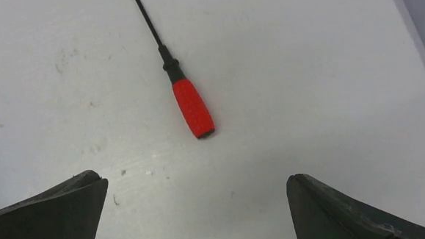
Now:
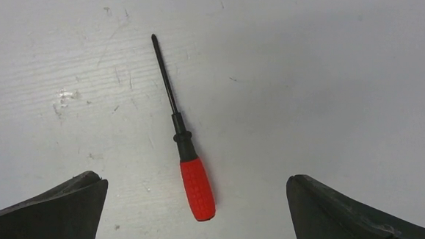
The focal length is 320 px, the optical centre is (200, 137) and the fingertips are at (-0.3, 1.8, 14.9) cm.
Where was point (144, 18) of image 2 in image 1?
out of view
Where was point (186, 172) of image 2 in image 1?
[178, 91]
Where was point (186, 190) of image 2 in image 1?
[181, 108]
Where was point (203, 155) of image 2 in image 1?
[193, 80]
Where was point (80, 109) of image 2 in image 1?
[78, 63]
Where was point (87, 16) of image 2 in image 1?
out of view
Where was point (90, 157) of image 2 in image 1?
[91, 105]
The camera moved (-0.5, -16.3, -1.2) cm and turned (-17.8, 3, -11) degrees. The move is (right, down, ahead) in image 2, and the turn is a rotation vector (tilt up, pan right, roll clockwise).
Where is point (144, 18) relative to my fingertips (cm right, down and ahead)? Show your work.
Match in image 1: out of view, so can't triangulate
Estimated depth ~ 26.3 cm
Right of the camera = (x - centre x) * depth / focal length = (144 - 200) * 26.3 / 320 = -4.6 cm
Down from the camera = (y - centre y) * depth / focal length = (18 - 137) * 26.3 / 320 = -9.8 cm
From the fingertips = (right, down, depth) - fingertips = (-4.6, -9.8, 26.3) - (-0.3, 1.8, 14.9) = (-4.3, -11.6, 11.4) cm
If I closed now, would that point be between the fingertips? no
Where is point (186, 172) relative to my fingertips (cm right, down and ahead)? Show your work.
Match in image 1: (178, 91)
Lens distortion: small
Corrected for the turn = (178, 91) rotated by (17.8, -3, 11) degrees = (178, -24)
Parallax in y = -24 - 172 = -196 px
Pixels from centre = -24 - 137 = -161 px
Depth = (focal length * move down - pixels from centre * move ahead) / parallax = (320 * (-16.3) - (-161) * (-1.2)) / (-196) = (-5216 - 193.2) / (-196) = -5409.2 / (-196) = 27.6 cm
Right of the camera = (x - centre x) * depth / focal length = (186 - 200) * 27.6 / 320 = -1.2 cm
Down from the camera = (y - centre y) * depth / focal length = (172 - 137) * 27.6 / 320 = 3.0 cm
From the fingertips = (right, down, depth) - fingertips = (-1.2, 3.0, 27.6) - (-0.3, 1.8, 14.9) = (-0.9, 1.2, 12.7) cm
If I closed now, would that point be between the fingertips? no
